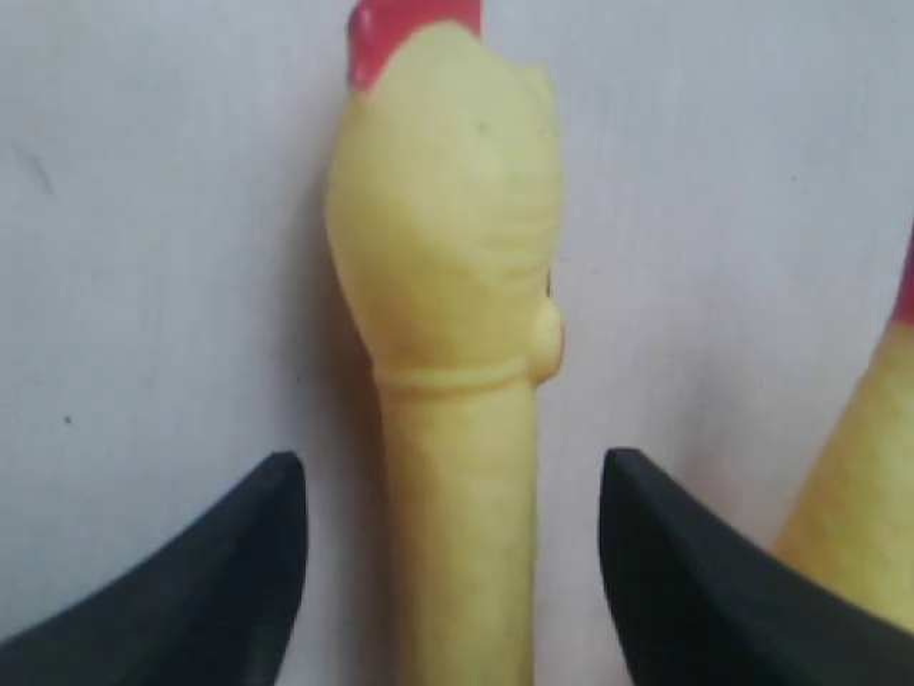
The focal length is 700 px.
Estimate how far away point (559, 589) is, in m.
0.160
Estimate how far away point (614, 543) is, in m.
0.110
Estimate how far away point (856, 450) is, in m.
0.129
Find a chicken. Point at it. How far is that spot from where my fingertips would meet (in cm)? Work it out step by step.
Where the fingertips would meet: at (451, 499), depth ≈ 12.0 cm
Chicken: at (446, 186), depth ≈ 8.6 cm
Forward = object depth − fingertip depth = 8.6 − 12.0 = -3.4 cm
Right of the fingertips ≈ 0.0 cm
Down from the fingertips ≈ -4.7 cm
Total distance = √(forward² + right² + down²) = √((-3.4)² + 0.0² + (-4.7)²) = 5.8 cm
